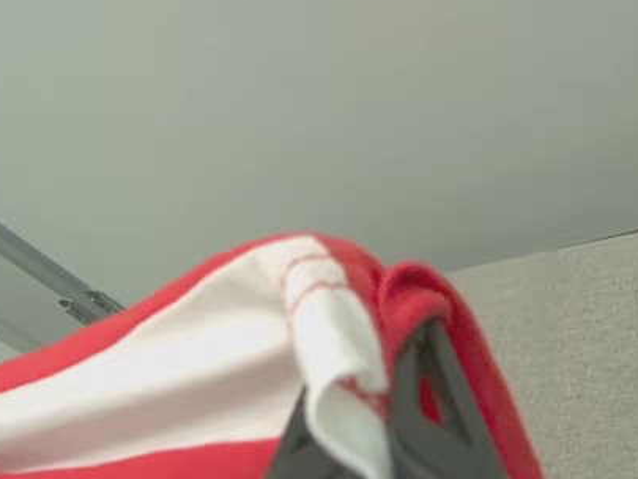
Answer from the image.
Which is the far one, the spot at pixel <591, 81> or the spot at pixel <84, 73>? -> The spot at pixel <84, 73>.
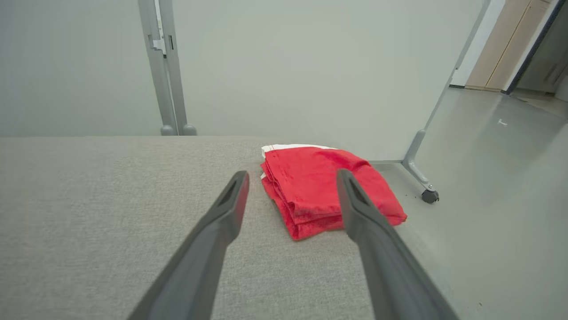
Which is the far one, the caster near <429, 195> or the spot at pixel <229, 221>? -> The caster near <429, 195>.
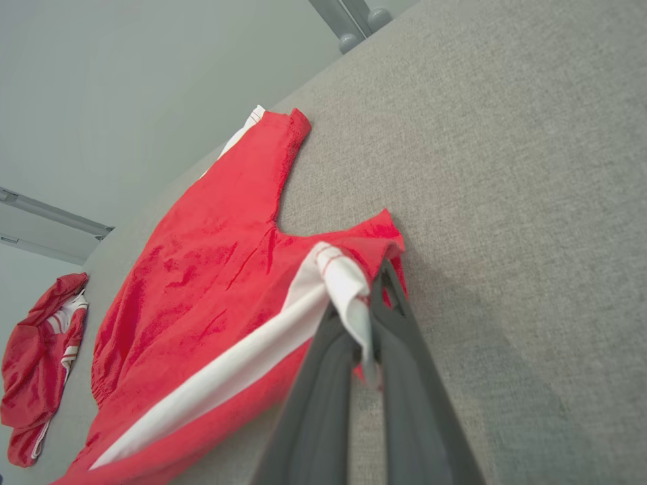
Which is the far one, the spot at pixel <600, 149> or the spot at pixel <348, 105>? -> The spot at pixel <348, 105>.
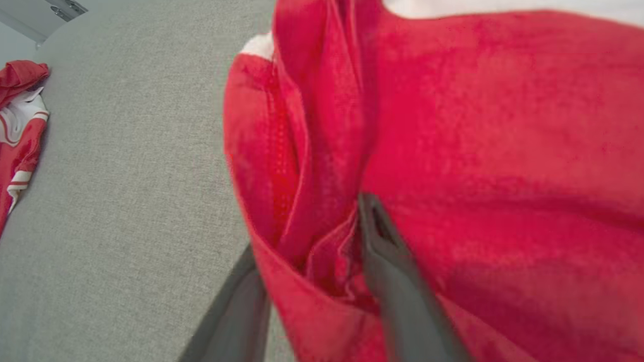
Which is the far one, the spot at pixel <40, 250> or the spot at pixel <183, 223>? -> The spot at pixel <40, 250>.
